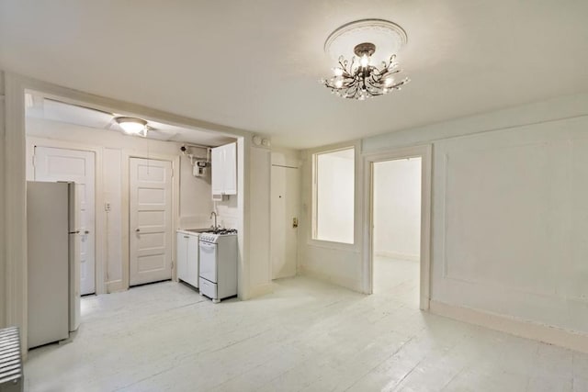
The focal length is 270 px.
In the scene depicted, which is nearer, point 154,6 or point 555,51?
point 154,6

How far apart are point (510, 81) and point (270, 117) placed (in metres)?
2.33

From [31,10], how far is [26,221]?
1.79 m

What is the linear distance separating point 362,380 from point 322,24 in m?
2.51

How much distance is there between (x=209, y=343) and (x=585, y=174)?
393 cm

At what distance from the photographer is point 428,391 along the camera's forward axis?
1971 mm

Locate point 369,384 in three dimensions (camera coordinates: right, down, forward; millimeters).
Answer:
(578, 1437, 2035)

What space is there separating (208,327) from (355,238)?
8.12ft

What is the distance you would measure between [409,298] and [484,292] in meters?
1.08

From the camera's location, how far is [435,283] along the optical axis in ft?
11.2

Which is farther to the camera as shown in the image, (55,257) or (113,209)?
(113,209)

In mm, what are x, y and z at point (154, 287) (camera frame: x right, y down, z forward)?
(-2244, 1481, 4301)

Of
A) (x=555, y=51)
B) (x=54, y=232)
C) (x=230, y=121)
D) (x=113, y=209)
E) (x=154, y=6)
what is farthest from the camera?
(x=113, y=209)

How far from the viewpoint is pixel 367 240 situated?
163 inches

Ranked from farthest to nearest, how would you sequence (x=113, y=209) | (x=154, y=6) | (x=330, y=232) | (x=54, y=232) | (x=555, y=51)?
(x=330, y=232) > (x=113, y=209) > (x=54, y=232) > (x=555, y=51) > (x=154, y=6)

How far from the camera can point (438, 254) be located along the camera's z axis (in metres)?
3.39

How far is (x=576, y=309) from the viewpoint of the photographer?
8.30 ft

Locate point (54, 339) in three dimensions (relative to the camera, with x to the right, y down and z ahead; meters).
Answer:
(-2.30, 1.38, 2.56)

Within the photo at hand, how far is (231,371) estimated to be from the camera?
219cm

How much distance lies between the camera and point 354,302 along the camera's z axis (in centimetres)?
375

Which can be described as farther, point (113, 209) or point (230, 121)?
point (113, 209)

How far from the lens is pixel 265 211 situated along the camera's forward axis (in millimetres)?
4125

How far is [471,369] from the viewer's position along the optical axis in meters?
2.24
